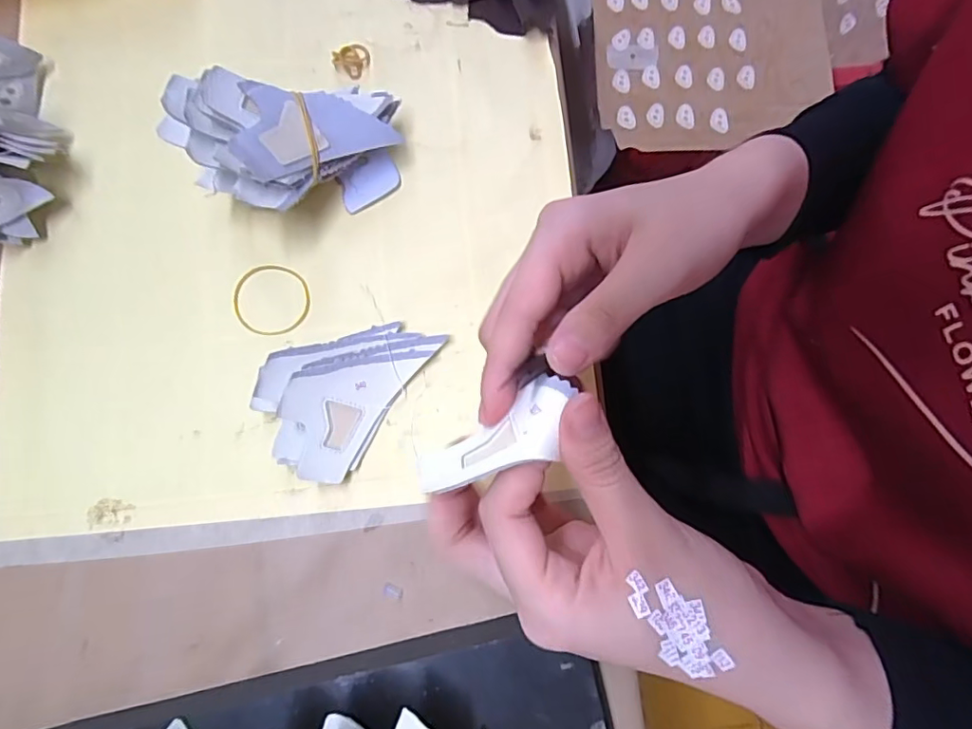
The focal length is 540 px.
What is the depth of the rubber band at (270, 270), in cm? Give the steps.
Endpoints: (231, 300), (311, 300)
Actual span ≈ 4.3 cm
Span in the image = 311 − 231 = 80 px
Distance = focal length × actual span / span in the image = 540 × 4.3 / 80 = 29.0 cm
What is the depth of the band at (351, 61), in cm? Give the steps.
Endpoints: (331, 61), (370, 61)
Actual span ≈ 2.3 cm
Span in the image = 370 − 331 = 39 px
Distance = focal length × actual span / span in the image = 540 × 2.3 / 39 = 31.8 cm
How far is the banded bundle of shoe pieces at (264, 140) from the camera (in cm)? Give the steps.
Endpoints: (156, 130), (397, 168)
Actual span ≈ 12.6 cm
Span in the image = √((397 − 156)² + (168 − 130)²) = 244 px
Distance = focal length × actual span / span in the image = 540 × 12.6 / 244 = 27.9 cm
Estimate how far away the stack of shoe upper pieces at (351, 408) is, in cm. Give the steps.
Endpoints: (400, 322), (294, 471)
Actual span ≈ 9.4 cm
Span in the image = √((400 − 294)² + (471 − 322)²) = 183 px
Distance = focal length × actual span / span in the image = 540 × 9.4 / 183 = 27.7 cm
